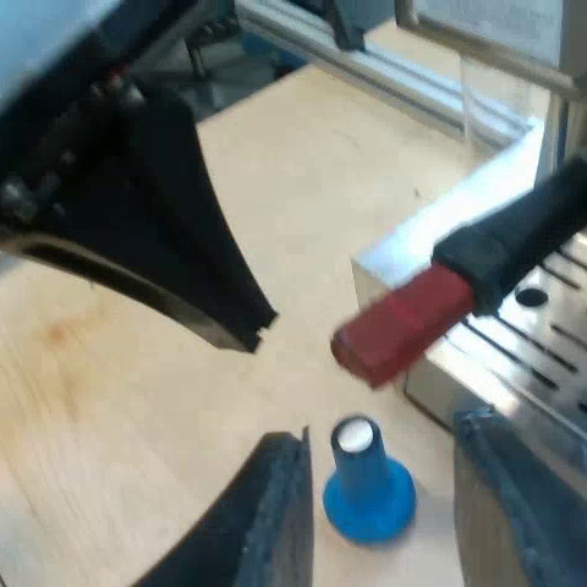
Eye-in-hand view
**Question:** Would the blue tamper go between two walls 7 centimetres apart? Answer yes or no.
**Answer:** Yes

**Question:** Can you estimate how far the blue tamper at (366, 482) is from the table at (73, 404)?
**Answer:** 21.9 centimetres

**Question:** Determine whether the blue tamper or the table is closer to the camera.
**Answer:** The blue tamper

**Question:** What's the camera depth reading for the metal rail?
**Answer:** 67.6 centimetres

